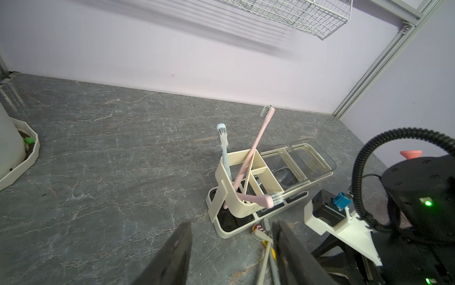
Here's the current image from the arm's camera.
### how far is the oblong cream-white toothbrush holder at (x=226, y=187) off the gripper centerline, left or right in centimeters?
0.4 cm to the left.

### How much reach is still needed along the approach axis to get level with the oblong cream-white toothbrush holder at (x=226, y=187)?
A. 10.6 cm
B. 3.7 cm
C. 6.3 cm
A. 10.6 cm

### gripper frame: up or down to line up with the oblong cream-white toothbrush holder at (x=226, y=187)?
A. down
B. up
A. down

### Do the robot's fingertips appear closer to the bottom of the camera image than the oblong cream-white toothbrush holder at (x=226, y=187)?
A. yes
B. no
A. yes

